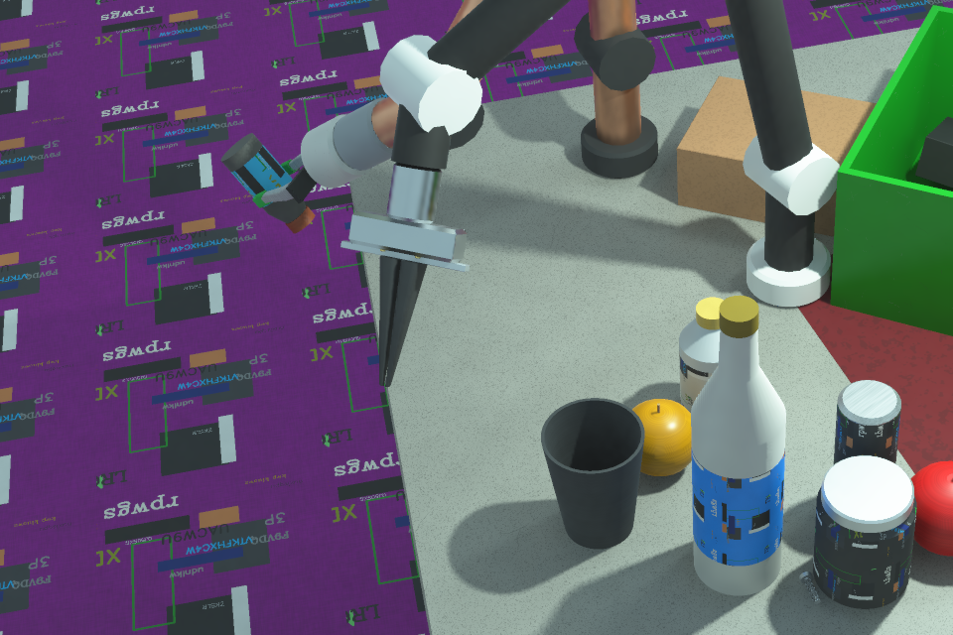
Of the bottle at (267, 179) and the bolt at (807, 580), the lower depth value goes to the bolt.
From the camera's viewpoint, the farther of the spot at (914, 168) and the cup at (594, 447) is the spot at (914, 168).
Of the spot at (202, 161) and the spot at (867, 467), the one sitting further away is the spot at (202, 161).
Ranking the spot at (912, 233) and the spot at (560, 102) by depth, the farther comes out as the spot at (560, 102).
